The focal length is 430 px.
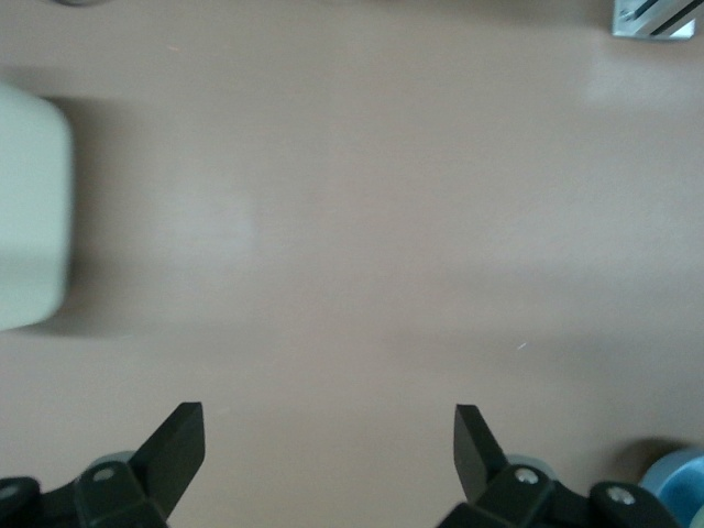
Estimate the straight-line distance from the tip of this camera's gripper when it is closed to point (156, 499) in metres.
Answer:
0.065

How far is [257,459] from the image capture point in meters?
0.477

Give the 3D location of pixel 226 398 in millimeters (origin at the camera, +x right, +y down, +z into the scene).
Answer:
(-145, 146, 476)

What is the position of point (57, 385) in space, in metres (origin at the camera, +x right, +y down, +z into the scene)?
(-0.340, 0.134, 0.483)

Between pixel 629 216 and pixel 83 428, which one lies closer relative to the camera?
pixel 629 216

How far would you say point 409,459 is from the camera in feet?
1.545

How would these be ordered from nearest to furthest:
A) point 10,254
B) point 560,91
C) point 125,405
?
point 10,254 < point 560,91 < point 125,405

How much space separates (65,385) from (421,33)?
55.8 cm

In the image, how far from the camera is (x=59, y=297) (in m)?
0.466

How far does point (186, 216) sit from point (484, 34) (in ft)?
1.240

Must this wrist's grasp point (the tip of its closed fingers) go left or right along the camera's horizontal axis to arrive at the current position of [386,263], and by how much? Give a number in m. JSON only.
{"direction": "right", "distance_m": 0.044}

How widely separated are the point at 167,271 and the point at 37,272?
121mm

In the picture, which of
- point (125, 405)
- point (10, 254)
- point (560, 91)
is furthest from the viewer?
point (125, 405)

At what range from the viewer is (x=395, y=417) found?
0.470 metres

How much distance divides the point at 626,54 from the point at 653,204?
0.528 ft

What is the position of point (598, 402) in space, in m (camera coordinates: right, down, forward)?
(0.266, 0.146, 0.462)

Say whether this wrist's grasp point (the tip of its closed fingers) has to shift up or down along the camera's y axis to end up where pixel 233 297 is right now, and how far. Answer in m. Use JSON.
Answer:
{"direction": "up", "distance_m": 0.030}

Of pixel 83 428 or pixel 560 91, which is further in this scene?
pixel 83 428

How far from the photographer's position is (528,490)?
0.099 metres

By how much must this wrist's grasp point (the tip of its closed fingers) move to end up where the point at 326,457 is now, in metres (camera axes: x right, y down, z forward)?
(-0.022, 0.148, 0.310)

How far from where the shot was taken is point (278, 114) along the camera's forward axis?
46.4 centimetres

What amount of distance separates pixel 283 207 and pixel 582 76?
0.349 meters

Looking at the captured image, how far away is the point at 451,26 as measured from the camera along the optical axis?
1.486 ft

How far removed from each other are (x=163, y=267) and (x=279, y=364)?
0.555 ft

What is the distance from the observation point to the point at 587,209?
0.455 meters

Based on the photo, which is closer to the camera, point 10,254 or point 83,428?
point 10,254

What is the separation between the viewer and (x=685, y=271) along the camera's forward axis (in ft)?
1.489
